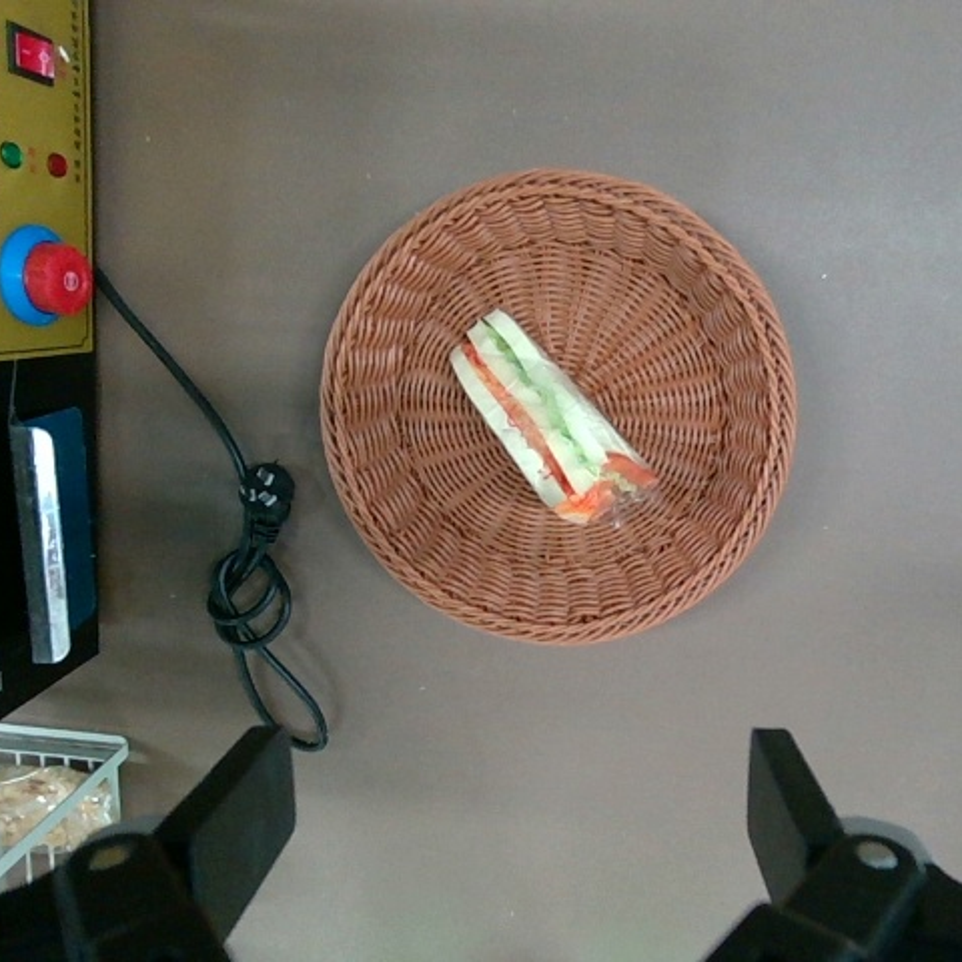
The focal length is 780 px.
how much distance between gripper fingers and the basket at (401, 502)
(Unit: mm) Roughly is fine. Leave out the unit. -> 383
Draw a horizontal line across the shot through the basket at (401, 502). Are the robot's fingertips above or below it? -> below
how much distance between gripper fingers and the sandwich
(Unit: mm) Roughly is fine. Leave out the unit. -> 288
